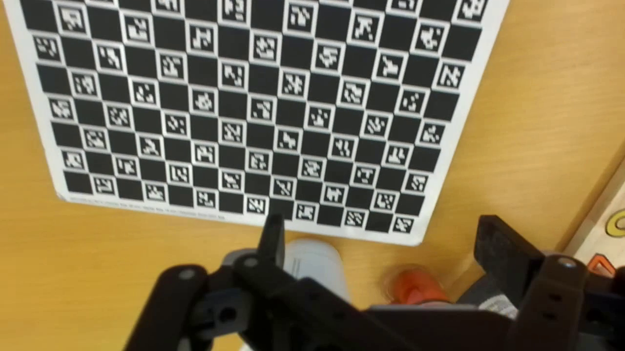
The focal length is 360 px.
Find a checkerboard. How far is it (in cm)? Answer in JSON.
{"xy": [231, 110], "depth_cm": 24.7}
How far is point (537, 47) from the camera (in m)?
0.24
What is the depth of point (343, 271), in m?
0.29
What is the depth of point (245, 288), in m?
0.11
